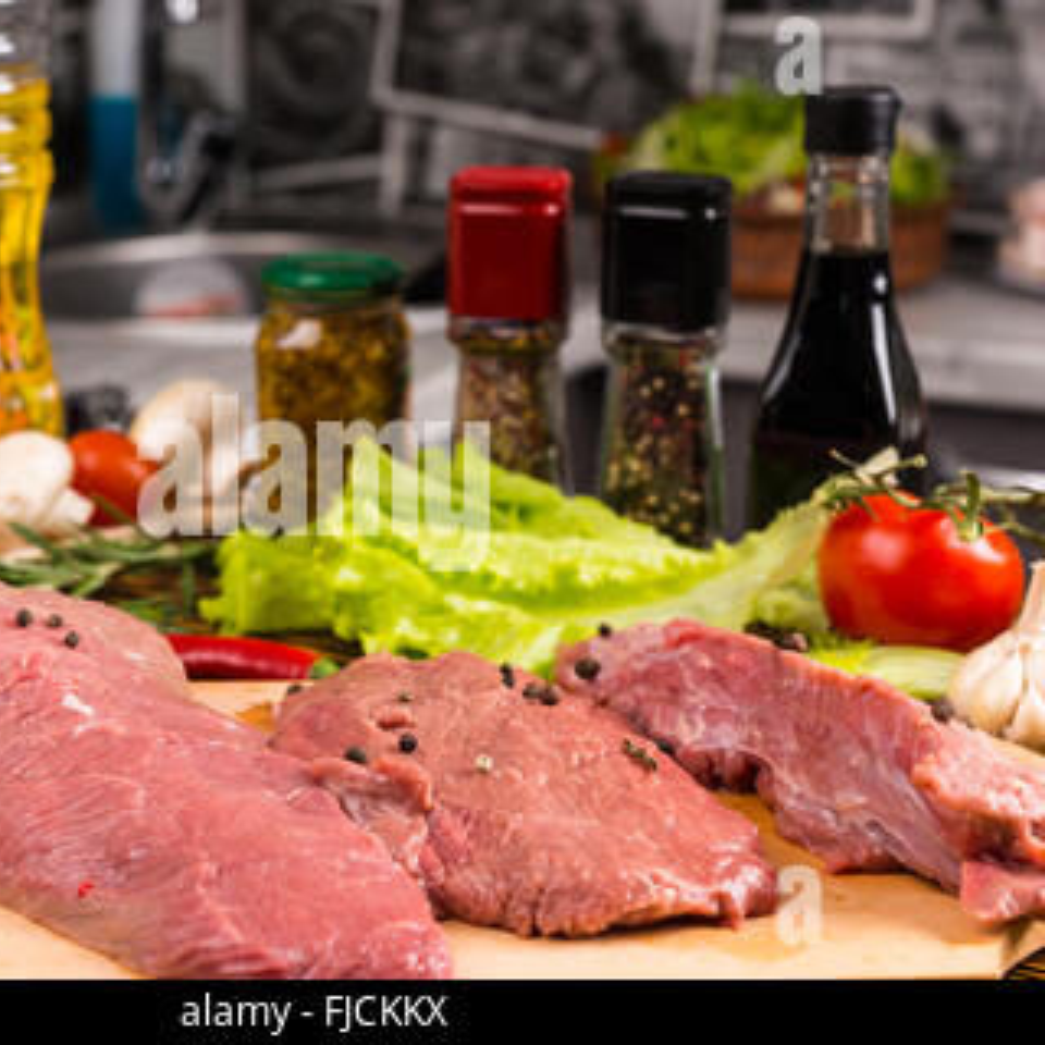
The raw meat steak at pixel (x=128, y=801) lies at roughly 75.7cm from the camera.
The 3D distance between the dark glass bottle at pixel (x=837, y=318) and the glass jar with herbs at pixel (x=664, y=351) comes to 6.3cm.
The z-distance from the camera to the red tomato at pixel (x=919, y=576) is 89.4cm.
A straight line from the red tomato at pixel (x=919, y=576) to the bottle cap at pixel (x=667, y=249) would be 14.9cm long.
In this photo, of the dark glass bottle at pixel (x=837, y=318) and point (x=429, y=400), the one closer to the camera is the dark glass bottle at pixel (x=837, y=318).
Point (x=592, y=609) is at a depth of 93.6cm.
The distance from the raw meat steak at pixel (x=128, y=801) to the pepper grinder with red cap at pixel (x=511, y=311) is 29.8cm.
